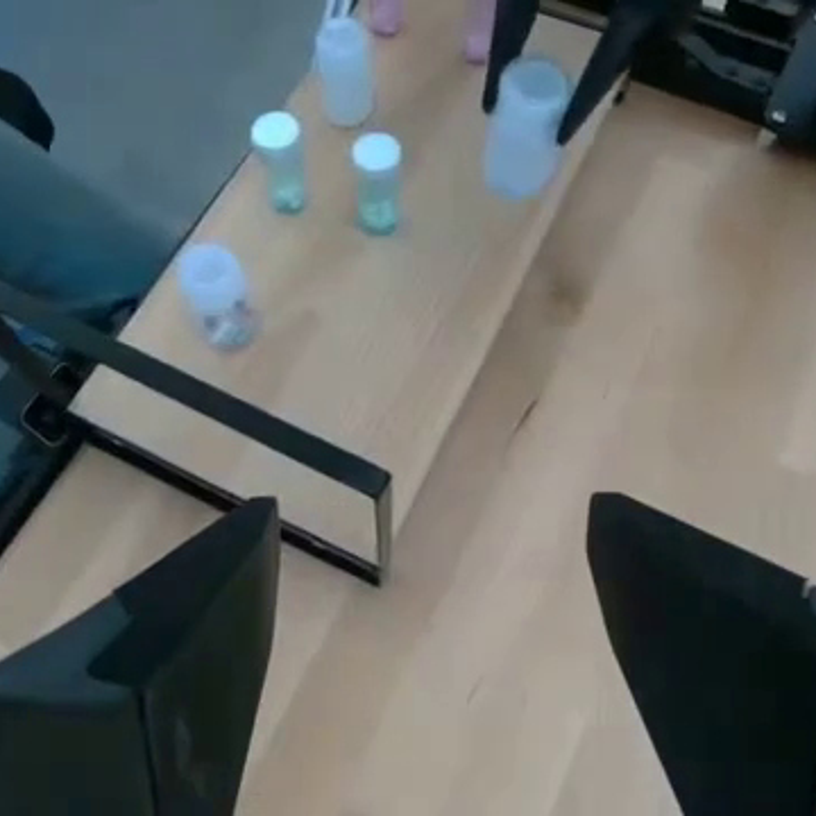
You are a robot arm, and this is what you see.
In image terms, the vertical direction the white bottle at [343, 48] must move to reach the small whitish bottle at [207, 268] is down.
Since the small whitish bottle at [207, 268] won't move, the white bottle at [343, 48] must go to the left in the image to meet it.
